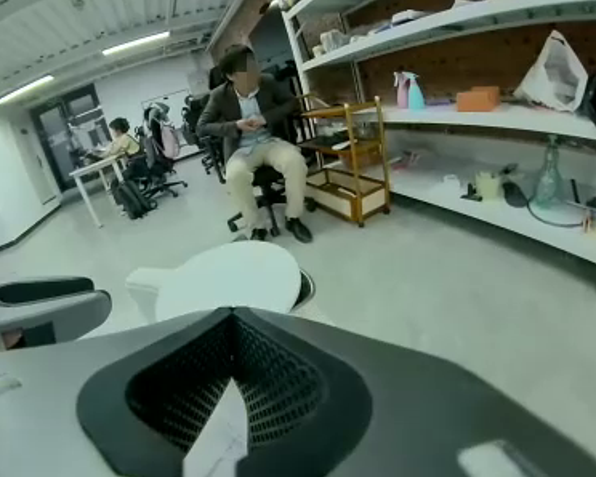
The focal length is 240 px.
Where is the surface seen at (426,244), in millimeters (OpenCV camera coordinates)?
(664, 43, 1249)

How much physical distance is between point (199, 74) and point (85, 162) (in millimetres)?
3274

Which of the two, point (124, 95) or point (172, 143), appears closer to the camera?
point (172, 143)

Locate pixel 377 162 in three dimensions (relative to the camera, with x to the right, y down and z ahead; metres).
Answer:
(0.607, -0.546, 1.773)

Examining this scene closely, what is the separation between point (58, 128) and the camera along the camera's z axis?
324.3 cm

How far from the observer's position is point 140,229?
6.633 ft

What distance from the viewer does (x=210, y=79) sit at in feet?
4.60

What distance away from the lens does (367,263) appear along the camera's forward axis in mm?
1228

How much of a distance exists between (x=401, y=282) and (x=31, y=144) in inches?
259.36

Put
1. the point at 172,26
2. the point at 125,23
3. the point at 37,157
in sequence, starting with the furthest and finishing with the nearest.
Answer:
the point at 37,157 > the point at 172,26 > the point at 125,23

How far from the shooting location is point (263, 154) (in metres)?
1.38

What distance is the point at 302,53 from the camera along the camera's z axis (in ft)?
5.17

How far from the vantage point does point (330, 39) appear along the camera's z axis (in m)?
1.24

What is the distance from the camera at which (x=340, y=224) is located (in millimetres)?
1524

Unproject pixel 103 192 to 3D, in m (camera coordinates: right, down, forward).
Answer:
(-3.881, -0.801, 3.818)

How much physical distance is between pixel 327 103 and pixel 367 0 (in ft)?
3.59

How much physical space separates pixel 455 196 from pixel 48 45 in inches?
198.39

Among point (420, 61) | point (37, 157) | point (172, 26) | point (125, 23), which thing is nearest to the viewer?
point (420, 61)

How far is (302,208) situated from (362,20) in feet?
5.17

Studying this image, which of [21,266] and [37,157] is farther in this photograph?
[37,157]

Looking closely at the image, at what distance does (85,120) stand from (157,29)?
2.42 metres

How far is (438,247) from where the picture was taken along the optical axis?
3.982ft

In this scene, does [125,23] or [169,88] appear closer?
[125,23]
